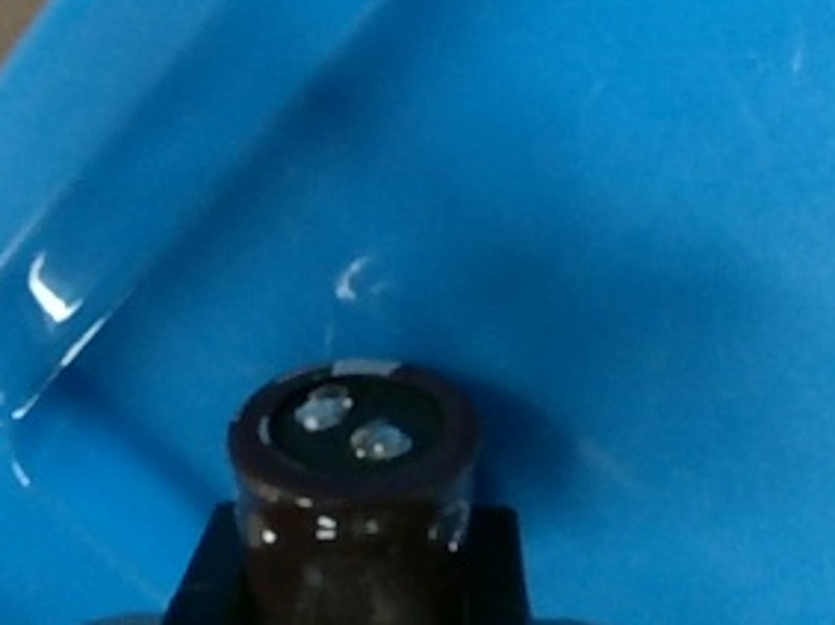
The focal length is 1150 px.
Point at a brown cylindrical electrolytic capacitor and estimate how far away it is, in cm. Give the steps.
Position in the image: (355, 449)
Edges: (261, 619), (461, 619)
Apparent span = 461 - 261 = 200 px
Real span ~ 2.3 cm
Depth = focal length * real span / apparent span = 1150 * 2.3 / 200 = 13.2 cm
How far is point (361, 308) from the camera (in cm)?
14.8
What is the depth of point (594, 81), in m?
0.129
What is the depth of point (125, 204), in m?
0.131
